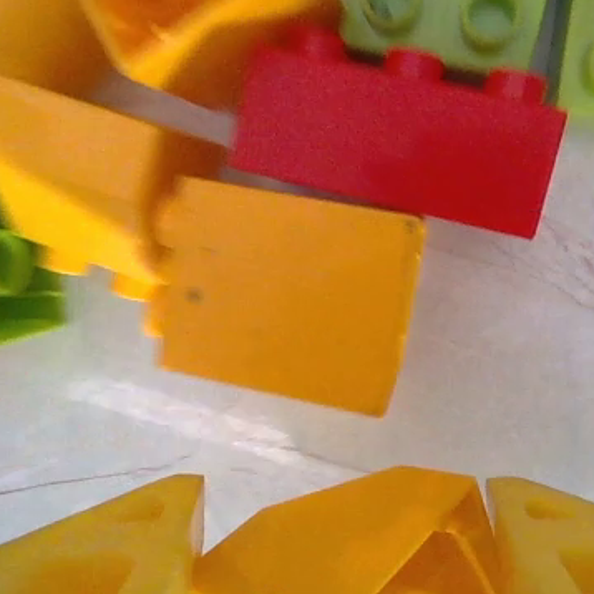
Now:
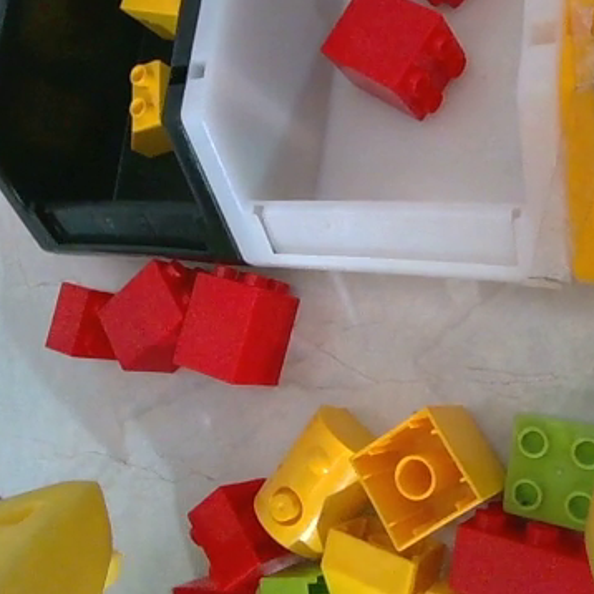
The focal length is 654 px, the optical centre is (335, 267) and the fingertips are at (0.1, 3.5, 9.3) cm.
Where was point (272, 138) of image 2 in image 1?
out of view
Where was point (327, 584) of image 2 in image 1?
[5, 207]
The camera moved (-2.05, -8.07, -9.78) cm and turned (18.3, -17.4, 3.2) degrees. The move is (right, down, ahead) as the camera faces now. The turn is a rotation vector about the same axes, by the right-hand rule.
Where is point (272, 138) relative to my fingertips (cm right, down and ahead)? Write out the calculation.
Same point in image 1: out of view, so can't triangulate
Depth by eye ≈ 24.7 cm
Right of the camera = (x − centre x) × depth ÷ focal length = (272 − 335) × 24.7 ÷ 654 = -2.4 cm
Down from the camera = (y − centre y) × depth ÷ focal length = (138 − 267) × 24.7 ÷ 654 = -4.9 cm
Offset = (right, down, depth) − fingertips = (-2.4, -4.9, 24.7) − (0.1, 3.5, 9.3) = (-2.5, -8.4, 15.4) cm
Between the fingers? no
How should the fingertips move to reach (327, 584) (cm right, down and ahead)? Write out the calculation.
Same point in image 1: (5, 207)
Lens distortion: small
With the camera's turn undone = (5, 207) rotated by (-18.3, 17.4, -3.2) degrees = (226, 428)
Parallax in y = 428 − 584 = -156 px
Pixels from centre = 428 − 267 = 161 px
Depth = (focal length × move down − pixels from centre × move ahead) ÷ parallax = (654 × (-8.07) − 161 × (-9.78)) ÷ (-156) = (-5277.78 − (-1574.58)) ÷ (-156) = -3703.2 ÷ (-156) = 23.7 cm
Right of the camera = (x − centre x) × depth ÷ focal length = (327 − 335) × 23.7 ÷ 654 = -0.3 cm
Down from the camera = (y − centre y) × depth ÷ focal length = (584 − 267) × 23.7 ÷ 654 = 11.5 cm
Offset = (right, down, depth) − fingertips = (-0.3, 11.5, 23.7) − (0.1, 3.5, 9.3) = (-0.4, 8.0, 14.4) cm
Between the fingers? no
